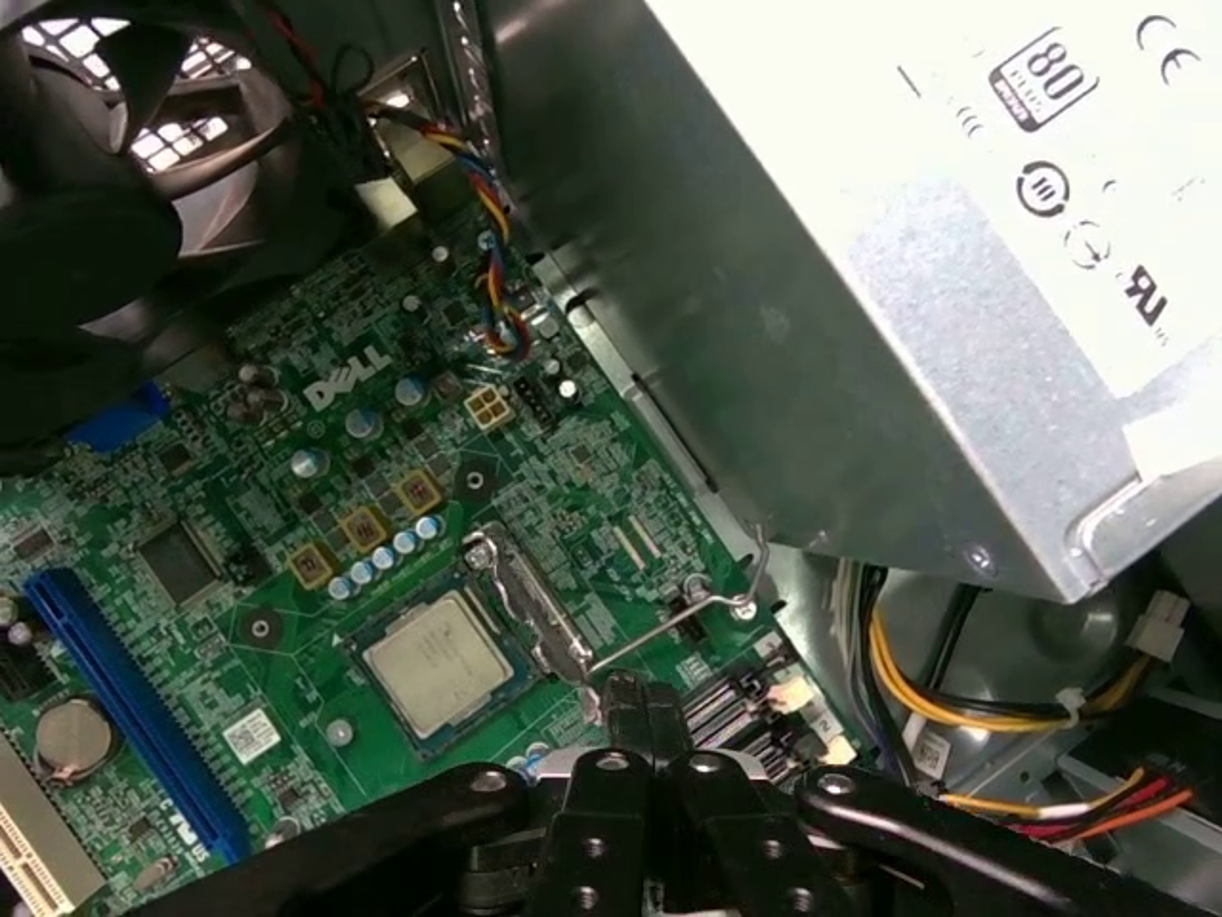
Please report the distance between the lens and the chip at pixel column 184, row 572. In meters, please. 0.216
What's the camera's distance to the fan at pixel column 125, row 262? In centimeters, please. 13.0
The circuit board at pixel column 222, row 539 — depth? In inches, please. 8.6
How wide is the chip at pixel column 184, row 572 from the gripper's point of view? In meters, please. 0.016
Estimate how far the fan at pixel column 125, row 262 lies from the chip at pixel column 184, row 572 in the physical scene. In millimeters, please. 114
